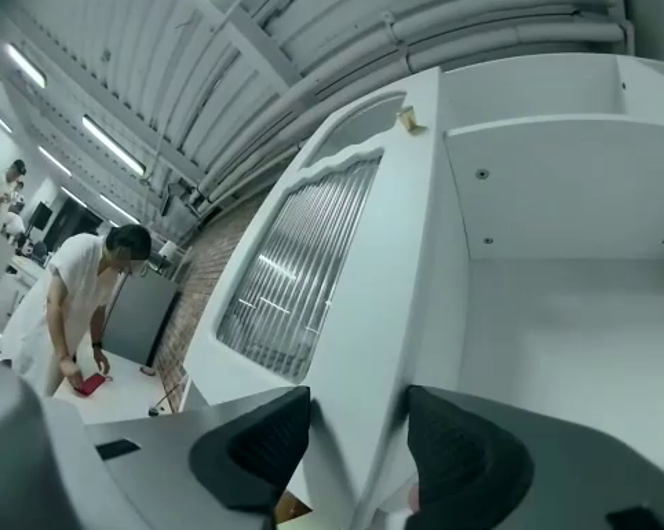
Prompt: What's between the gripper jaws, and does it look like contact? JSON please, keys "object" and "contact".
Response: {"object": "edge of the open white cabinet door with the ribbed glass panel", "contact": "jaws are on either side of it; can't be sure whether they're touching"}

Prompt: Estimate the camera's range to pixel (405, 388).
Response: 0.100 m

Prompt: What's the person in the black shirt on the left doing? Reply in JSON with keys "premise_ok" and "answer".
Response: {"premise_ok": false, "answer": "The shirt is white, not black; the person is leaning over a table, handling a red item."}

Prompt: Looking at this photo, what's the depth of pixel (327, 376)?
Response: 0.117 m

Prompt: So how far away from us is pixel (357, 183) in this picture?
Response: 0.224 m

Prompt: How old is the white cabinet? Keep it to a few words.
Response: Can't tell from the photo.

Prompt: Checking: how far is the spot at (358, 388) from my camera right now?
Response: 0.104 m

